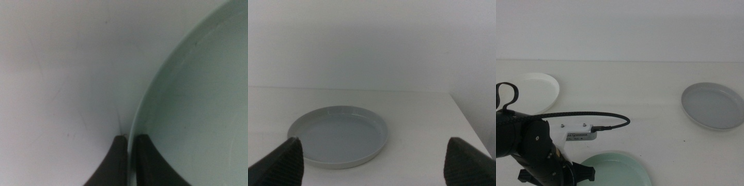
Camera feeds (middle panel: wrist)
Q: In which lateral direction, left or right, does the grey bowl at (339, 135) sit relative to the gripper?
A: left
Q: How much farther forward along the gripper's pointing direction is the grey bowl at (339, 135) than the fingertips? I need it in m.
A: 0.295
